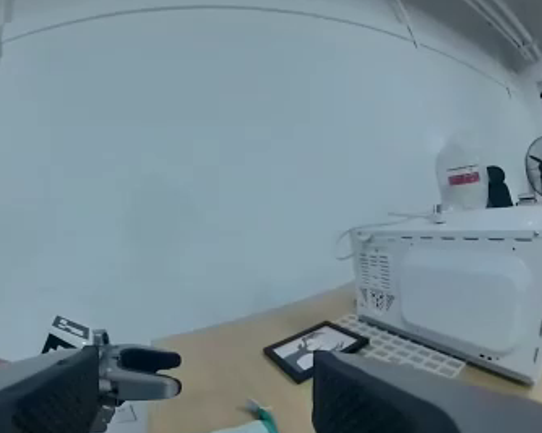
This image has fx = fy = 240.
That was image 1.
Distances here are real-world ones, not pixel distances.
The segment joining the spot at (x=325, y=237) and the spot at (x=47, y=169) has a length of 120 centimetres.
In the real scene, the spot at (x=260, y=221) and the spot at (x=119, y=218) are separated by 56 centimetres, point to point.
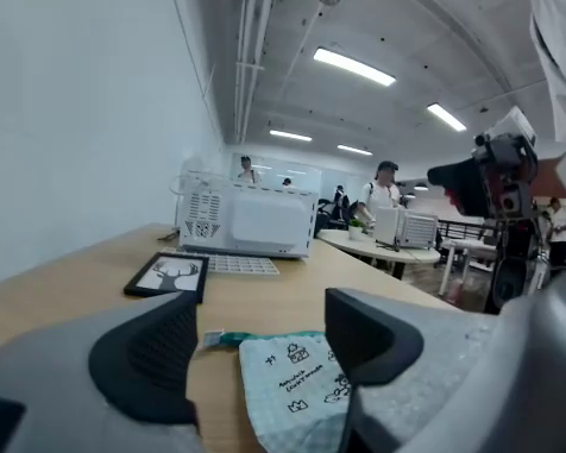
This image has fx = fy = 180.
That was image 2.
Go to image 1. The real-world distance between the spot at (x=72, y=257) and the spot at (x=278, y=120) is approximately 103 centimetres.
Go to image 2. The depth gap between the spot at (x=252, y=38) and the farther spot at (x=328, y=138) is 385 centimetres.
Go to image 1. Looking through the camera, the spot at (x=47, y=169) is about 67 centimetres away.
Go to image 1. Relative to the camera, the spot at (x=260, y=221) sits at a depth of 101 centimetres.
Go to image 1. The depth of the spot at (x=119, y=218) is 78 centimetres.
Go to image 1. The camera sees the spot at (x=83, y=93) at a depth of 74 centimetres.
